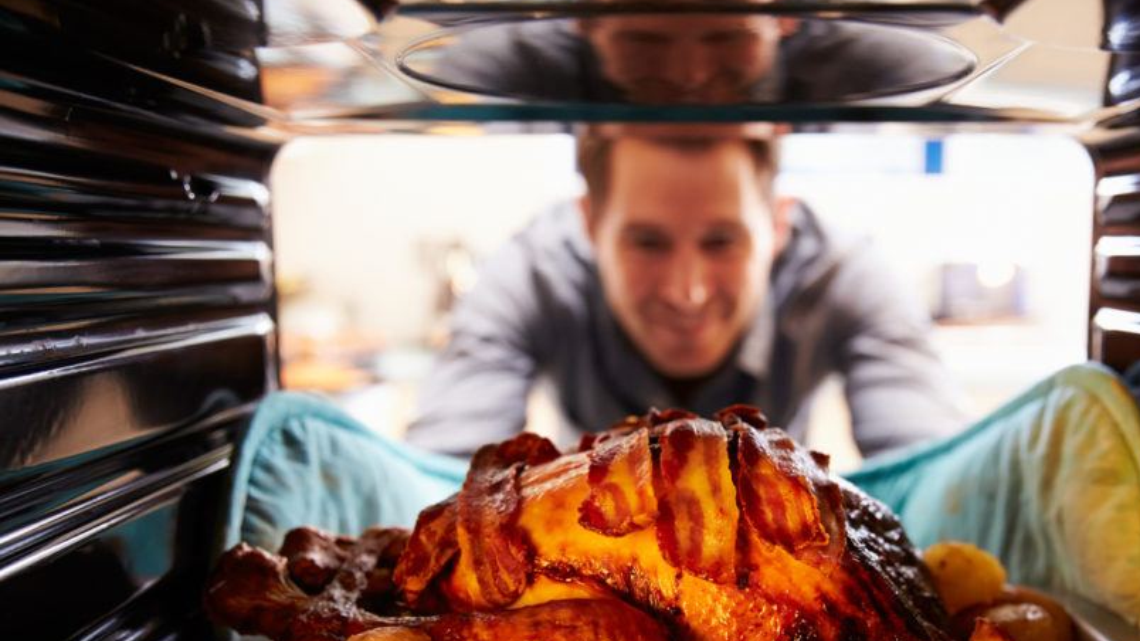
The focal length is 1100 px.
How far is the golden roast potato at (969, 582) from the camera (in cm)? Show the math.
Endpoints: (929, 572), (1006, 573)
Real size ≈ 3.2 cm
Size in the image = √((1006 - 929)² + (573 - 572)²) = 77 px
Depth = focal length · real size / size in the image = 1100 · 3.2 / 77 = 45.7 cm
